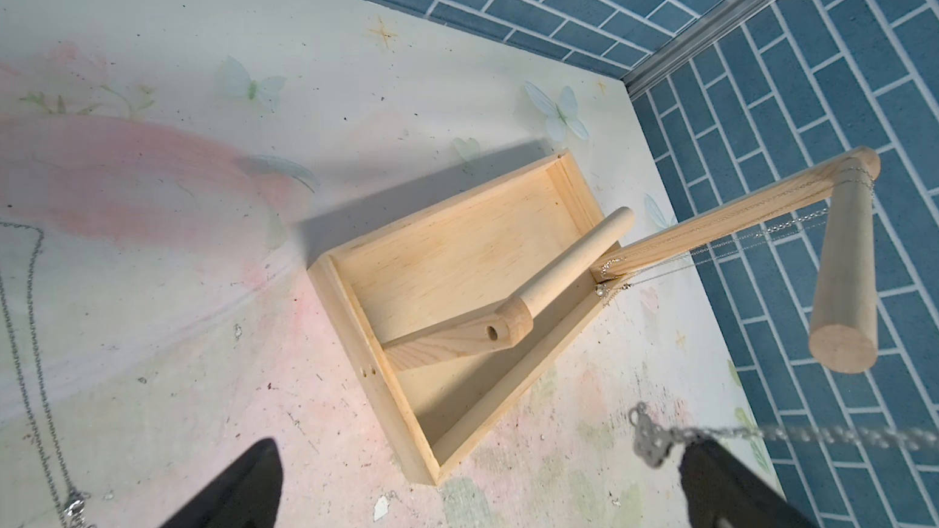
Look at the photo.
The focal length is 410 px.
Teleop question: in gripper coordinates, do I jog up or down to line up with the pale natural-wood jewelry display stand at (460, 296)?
Move down.

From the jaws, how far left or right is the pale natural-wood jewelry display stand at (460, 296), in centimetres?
1.8 cm left or so.

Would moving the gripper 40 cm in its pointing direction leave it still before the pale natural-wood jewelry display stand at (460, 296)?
No.

